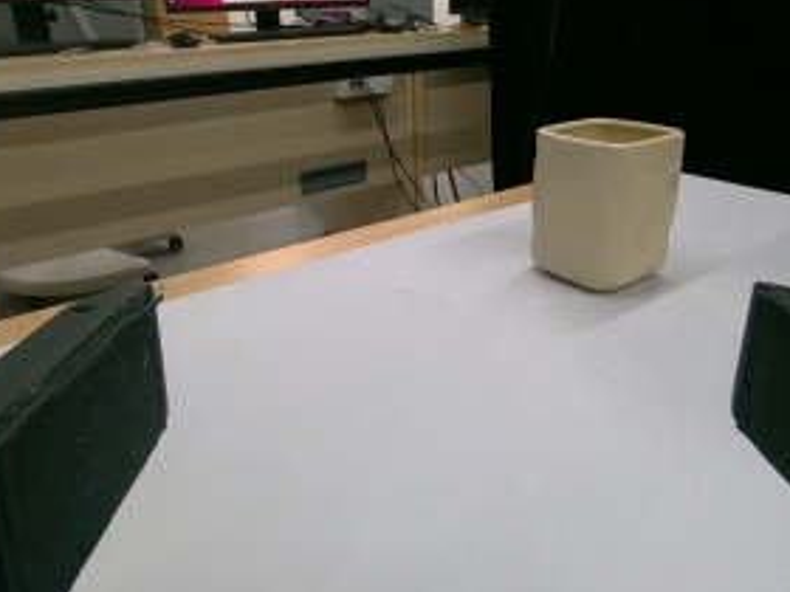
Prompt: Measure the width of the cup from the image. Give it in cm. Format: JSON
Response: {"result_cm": 9.7}

